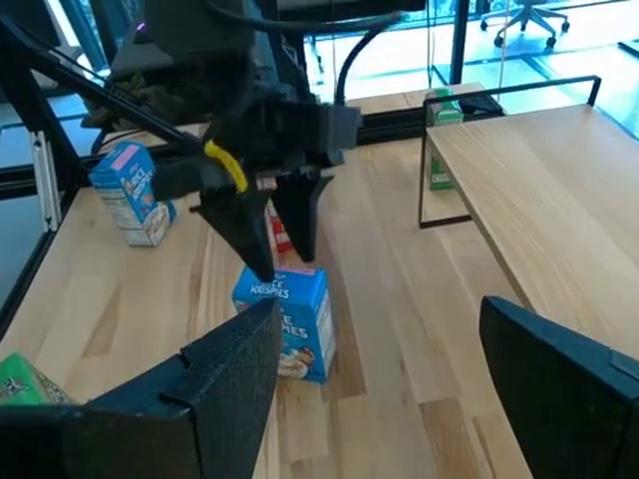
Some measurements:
pixel x=3, y=220 observed depth	0.747 m.
pixel x=501, y=451 camera range	0.360 m.
camera range to pixel x=334, y=422	0.400 m.
pixel x=479, y=407 distance from viewpoint	0.390 m.
true distance pixel x=3, y=220 to pixel x=316, y=369	0.640 m.
camera-to-pixel x=316, y=369 distance	0.416 m.
distance from camera to pixel x=345, y=417	0.401 m.
distance camera to pixel x=388, y=445	0.378 m.
